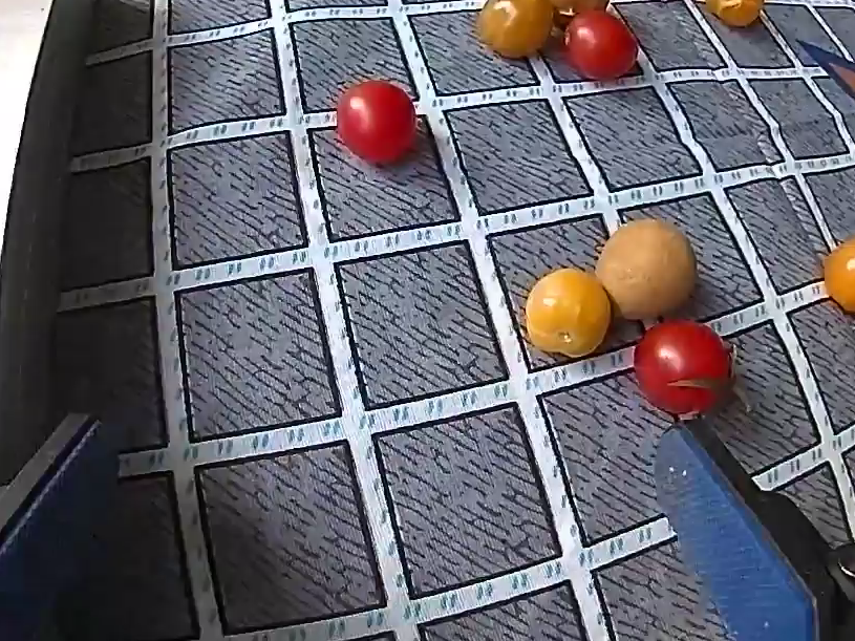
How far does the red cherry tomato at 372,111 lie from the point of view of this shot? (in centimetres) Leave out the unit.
16.4
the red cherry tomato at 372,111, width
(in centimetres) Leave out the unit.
2.0
